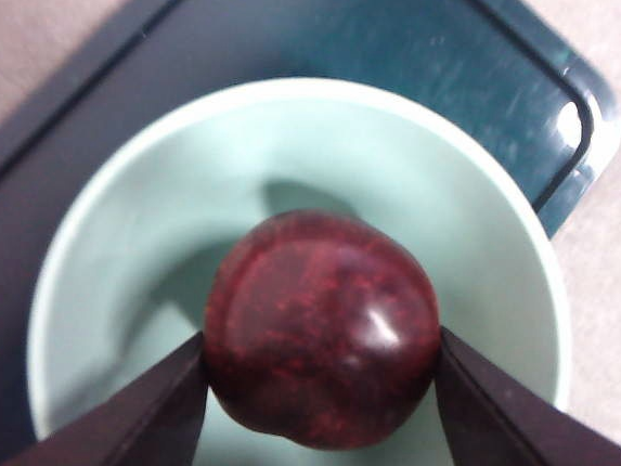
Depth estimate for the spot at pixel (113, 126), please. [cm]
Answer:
16.5 centimetres
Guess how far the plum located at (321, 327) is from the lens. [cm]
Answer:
10.3 centimetres
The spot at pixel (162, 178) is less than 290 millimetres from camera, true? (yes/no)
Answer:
yes
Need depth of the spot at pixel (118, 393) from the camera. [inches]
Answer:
3.6 inches
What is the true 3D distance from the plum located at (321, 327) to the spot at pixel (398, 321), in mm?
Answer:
16 millimetres
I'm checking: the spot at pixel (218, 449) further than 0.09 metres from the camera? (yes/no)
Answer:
yes
